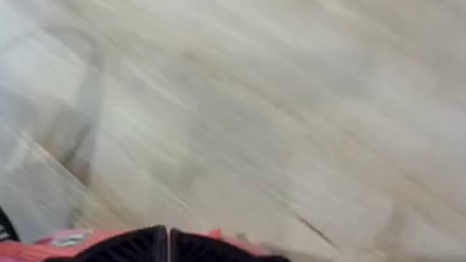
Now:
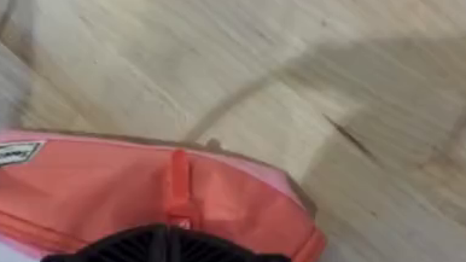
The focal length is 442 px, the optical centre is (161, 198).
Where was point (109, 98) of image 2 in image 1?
[140, 206]
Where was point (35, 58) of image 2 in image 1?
[90, 180]
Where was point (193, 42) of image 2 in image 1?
[202, 167]
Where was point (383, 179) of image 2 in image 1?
[343, 261]
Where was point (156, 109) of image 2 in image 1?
[174, 213]
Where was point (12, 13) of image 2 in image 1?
[78, 150]
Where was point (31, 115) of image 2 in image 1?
[82, 220]
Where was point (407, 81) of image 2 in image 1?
[350, 189]
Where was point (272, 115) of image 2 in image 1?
[258, 215]
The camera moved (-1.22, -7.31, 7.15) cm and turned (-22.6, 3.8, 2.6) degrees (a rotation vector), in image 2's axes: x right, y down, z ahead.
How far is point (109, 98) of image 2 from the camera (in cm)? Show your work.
In image 1: (140, 206)
Lens distortion: small
Corrected for the turn = (140, 206) rotated by (22.6, -3.8, -2.6) degrees = (104, 25)
Disparity in y = 25 − 98 = -73 px
Pixels from centre = 25 − 198 = -173 px
Depth = (focal length × move down − pixels from centre × move ahead) ÷ disparity = (442 × (-7.31) − (-173) × 7.15) ÷ (-73) = (-3231.02 − (-1236.95)) ÷ (-73) = -1994.07 ÷ (-73) = 27.3 cm
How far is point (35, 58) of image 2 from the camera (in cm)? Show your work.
In image 1: (90, 180)
Lens distortion: small
Corrected for the turn = (90, 180) rotated by (22.6, -3.8, -2.6) degrees = (45, -5)
Disparity in y = -5 − 58 = -63 px
Pixels from centre = -5 − 198 = -203 px
Depth = (focal length × move down − pixels from centre × move ahead) ÷ disparity = (442 × (-7.31) − (-203) × 7.15) ÷ (-63) = (-3231.02 − (-1451.45)) ÷ (-63) = -1779.57 ÷ (-63) = 28.2 cm
